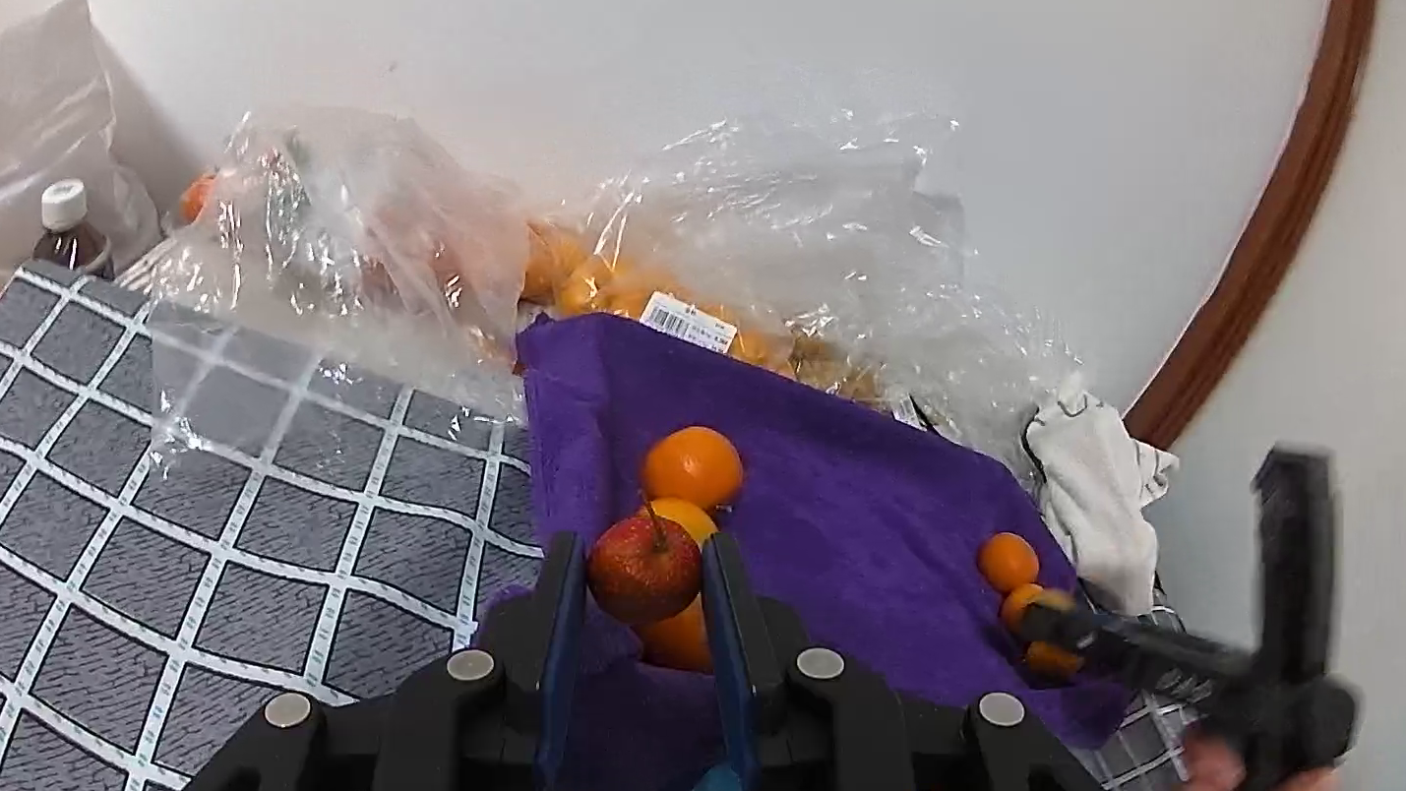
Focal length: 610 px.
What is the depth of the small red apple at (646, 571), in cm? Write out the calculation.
Real span ≈ 2.1 cm
Opposite edges: (619, 521), (670, 616)
Span in the image = √((670 - 619)² + (616 - 521)²) = 108 px
Distance = focal length · real span / span in the image = 610 · 2.1 / 108 = 11.9 cm
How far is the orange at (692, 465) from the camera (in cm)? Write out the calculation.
Real span ≈ 4.0 cm
Opposite edges: (646, 456), (742, 476)
Span in the image = √((742 - 646)² + (476 - 456)²) = 98 px
Distance = focal length · real span / span in the image = 610 · 4.0 / 98 = 24.9 cm
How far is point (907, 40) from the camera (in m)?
0.357
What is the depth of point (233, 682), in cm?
12.5
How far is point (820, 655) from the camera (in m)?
0.078
